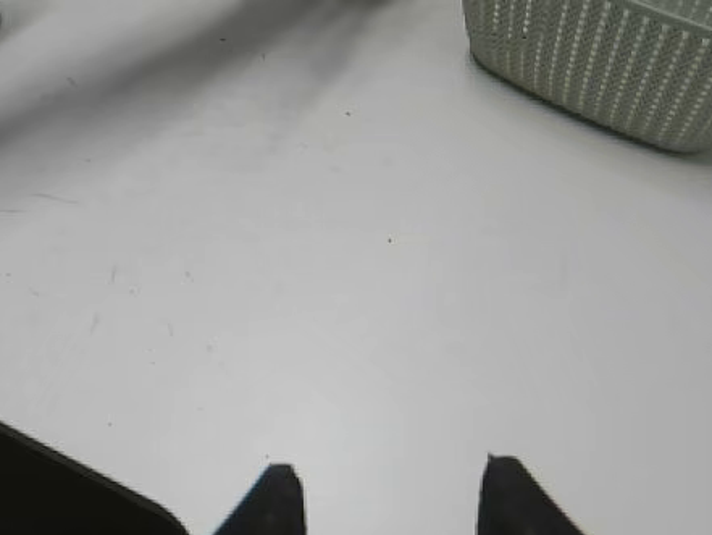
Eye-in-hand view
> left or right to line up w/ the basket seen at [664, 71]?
Right
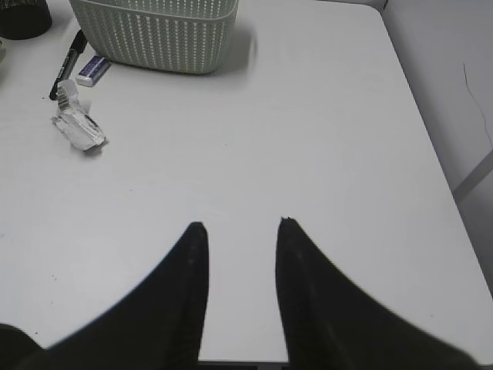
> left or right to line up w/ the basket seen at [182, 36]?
Left
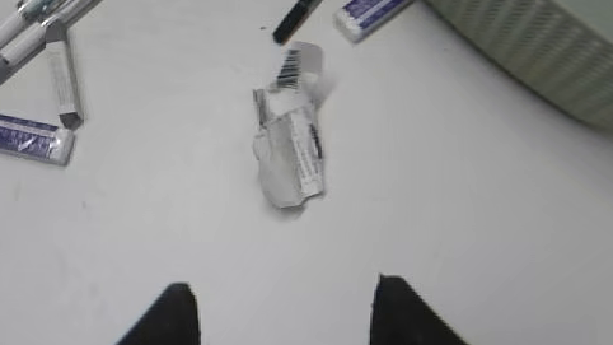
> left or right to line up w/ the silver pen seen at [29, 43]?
Left
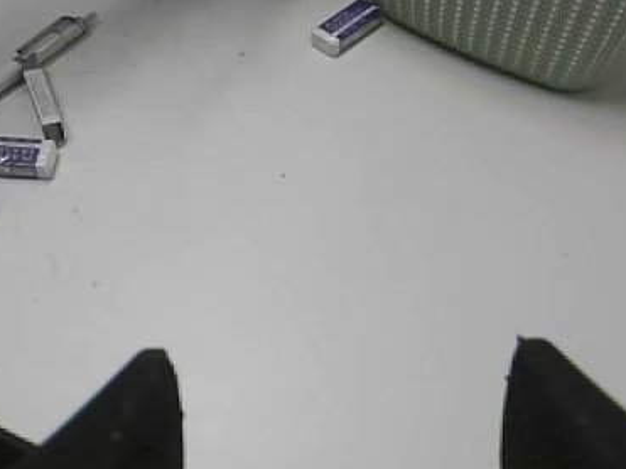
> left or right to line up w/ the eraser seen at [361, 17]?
Right
